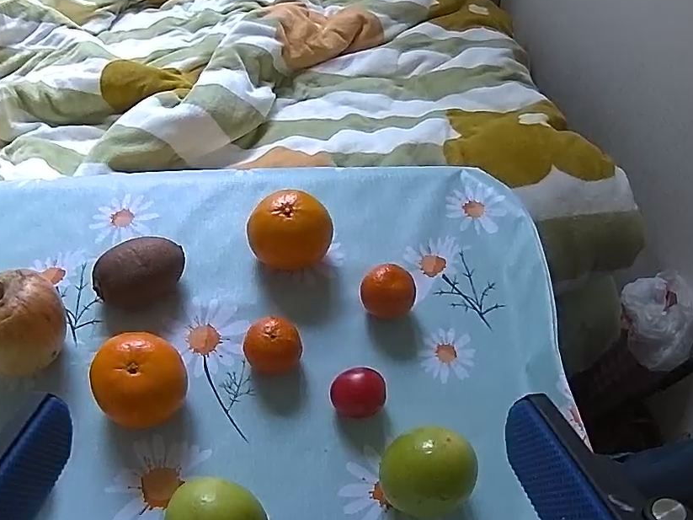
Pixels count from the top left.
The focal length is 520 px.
If one person said the red cherry tomato at (358, 392) is left of the wrinkled yellowish apple and another said the wrinkled yellowish apple is left of the red cherry tomato at (358, 392), which claim would be right, the second claim or the first claim?
the second claim
If a tracker's offset is estimated x minus true x (rightward positive), and it put the estimate on the small tangerine at (387, 291) when the truth was the wrinkled yellowish apple, is the offset positive or negative?
positive
If a tool sweeps the brown kiwi leftward in the camera image, does the brown kiwi get closer to the small tangerine at (387, 291)?
no
From the camera's view, the red cherry tomato at (358, 392) is not on which side of the brown kiwi: left or right?
left
If a lidar swept both from the same distance, which of the wrinkled yellowish apple or the red cherry tomato at (358, 392) would it hit with fewer beams?
the red cherry tomato
